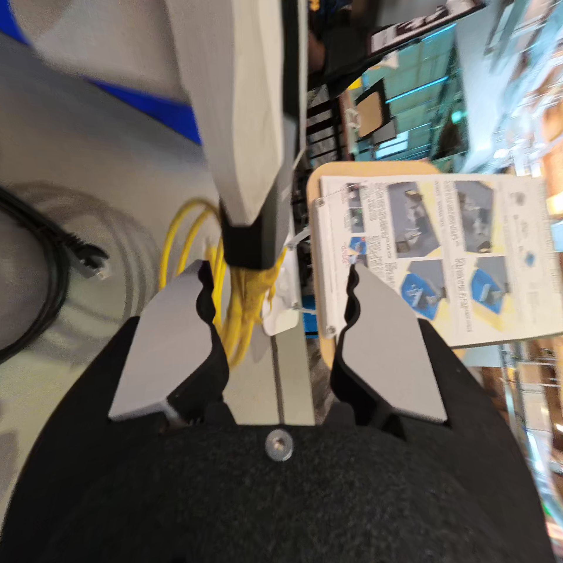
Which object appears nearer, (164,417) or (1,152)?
(164,417)

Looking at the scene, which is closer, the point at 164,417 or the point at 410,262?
the point at 164,417

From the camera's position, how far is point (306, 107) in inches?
114.23

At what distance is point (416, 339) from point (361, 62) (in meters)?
1.10

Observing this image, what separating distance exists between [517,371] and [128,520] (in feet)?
19.79

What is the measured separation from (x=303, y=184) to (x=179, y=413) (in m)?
3.05

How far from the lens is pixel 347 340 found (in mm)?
78

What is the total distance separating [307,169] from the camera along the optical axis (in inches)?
125.88

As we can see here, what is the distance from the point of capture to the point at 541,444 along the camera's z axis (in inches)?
154.14

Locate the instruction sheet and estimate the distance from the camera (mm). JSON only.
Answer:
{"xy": [432, 252], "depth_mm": 383}

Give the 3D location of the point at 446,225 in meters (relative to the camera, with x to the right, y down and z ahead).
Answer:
(0.273, -0.093, 0.390)

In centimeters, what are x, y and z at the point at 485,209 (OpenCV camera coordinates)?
(34.8, -12.3, 40.3)

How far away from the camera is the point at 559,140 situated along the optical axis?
297.7 cm

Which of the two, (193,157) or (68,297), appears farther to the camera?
(193,157)

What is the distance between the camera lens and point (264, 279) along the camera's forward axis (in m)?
0.10

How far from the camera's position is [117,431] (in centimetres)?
5.5

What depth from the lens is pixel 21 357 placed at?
0.495ft

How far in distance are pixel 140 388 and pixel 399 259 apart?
392 mm
